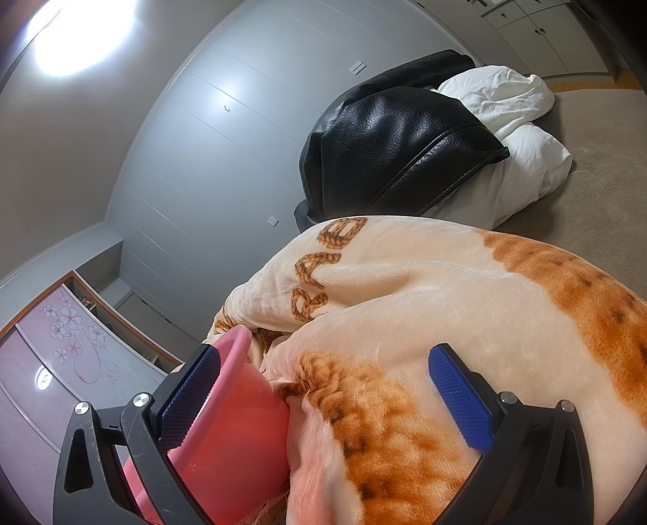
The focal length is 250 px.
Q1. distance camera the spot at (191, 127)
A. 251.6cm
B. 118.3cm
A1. A

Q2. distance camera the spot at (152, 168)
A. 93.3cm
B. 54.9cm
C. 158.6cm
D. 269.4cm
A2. D

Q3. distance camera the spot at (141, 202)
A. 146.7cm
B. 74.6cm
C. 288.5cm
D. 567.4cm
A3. C

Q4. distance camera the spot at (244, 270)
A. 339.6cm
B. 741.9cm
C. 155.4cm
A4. A

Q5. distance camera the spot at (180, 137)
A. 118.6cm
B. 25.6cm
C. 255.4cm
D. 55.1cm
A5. C

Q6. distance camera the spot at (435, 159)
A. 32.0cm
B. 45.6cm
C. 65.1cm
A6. A

